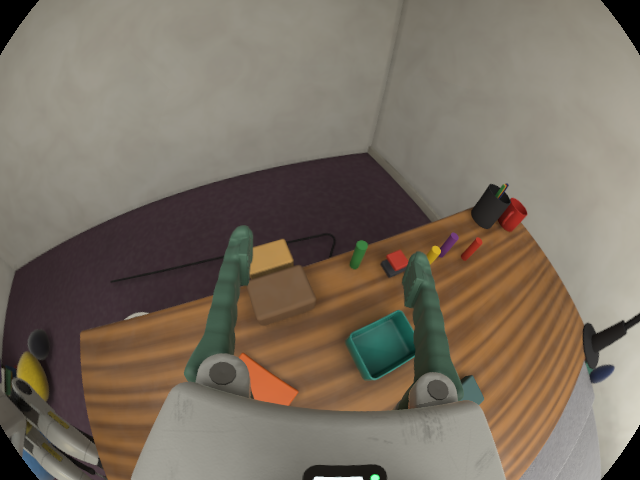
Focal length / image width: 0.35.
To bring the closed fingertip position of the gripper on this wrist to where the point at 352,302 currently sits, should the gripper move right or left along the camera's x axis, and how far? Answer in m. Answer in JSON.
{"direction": "right", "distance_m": 0.055}

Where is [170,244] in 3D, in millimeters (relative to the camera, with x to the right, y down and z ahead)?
(-1073, 32, 1351)

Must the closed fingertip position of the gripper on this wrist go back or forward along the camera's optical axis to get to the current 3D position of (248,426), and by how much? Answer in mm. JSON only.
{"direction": "back", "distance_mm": 138}

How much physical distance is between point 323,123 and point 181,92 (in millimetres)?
1194

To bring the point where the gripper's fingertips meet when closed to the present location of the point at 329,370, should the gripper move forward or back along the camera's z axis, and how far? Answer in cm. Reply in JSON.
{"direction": "forward", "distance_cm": 16.6}

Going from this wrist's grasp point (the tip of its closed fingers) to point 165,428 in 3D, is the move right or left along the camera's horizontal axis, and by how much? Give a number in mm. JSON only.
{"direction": "left", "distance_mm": 46}

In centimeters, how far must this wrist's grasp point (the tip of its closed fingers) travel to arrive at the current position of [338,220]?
144.0

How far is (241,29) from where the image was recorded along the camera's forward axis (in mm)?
899

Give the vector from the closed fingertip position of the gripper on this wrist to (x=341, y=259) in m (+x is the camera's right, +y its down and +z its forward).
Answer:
(0.038, 0.029, 0.306)

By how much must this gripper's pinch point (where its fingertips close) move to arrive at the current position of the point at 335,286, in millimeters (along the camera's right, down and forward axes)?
(22, 81, 266)

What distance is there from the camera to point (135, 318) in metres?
0.343

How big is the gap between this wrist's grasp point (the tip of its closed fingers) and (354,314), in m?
0.273

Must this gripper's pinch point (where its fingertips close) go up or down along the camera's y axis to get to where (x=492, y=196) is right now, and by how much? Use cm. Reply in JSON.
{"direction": "up", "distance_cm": 14.2}

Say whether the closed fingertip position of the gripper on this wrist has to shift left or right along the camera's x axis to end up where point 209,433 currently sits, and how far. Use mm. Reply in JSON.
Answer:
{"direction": "left", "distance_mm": 35}

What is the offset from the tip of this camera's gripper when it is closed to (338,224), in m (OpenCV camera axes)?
(0.123, -0.123, 1.404)

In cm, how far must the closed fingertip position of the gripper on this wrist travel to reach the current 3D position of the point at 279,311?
22.0

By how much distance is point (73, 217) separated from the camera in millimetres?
1147

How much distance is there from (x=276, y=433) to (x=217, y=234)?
61.86 inches

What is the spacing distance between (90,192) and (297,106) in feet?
6.353

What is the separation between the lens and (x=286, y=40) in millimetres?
1075
